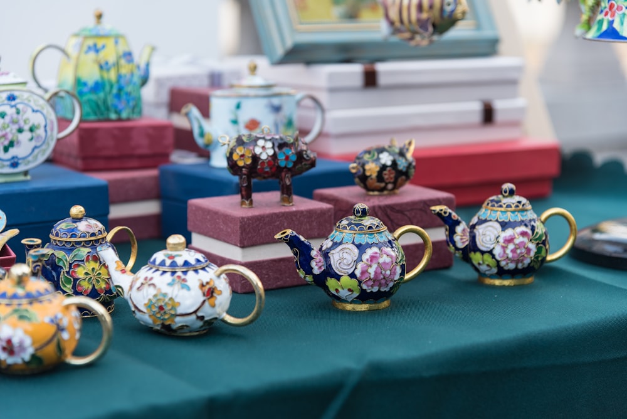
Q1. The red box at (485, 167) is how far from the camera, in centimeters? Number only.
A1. 86.4

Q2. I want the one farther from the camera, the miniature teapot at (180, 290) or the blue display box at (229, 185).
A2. blue display box

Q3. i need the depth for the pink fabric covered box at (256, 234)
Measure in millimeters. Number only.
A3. 666

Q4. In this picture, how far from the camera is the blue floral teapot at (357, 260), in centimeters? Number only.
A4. 62.3

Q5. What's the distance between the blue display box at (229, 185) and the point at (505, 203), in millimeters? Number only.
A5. 145

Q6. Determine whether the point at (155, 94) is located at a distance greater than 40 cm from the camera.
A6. Yes

